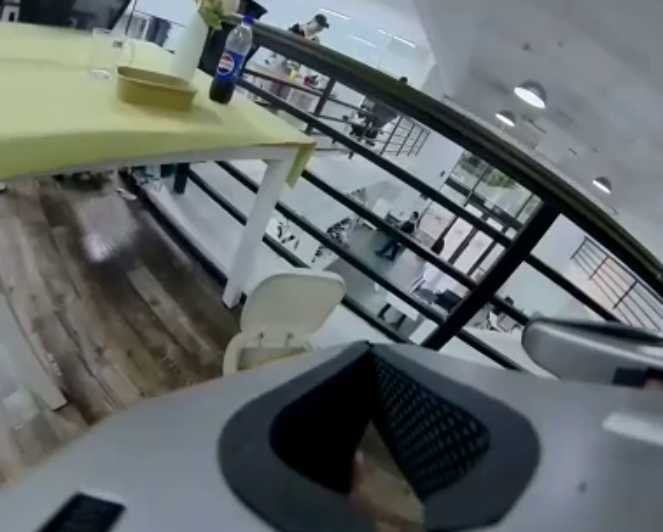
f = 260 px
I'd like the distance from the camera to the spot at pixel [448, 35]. about 2.70 m
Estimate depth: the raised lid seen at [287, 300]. about 0.52 m
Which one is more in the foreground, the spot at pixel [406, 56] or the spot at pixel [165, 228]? the spot at pixel [165, 228]
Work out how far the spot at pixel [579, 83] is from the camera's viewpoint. about 2.51 m
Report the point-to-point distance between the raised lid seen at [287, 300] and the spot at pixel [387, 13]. about 5.79 m
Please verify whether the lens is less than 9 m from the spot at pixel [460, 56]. yes
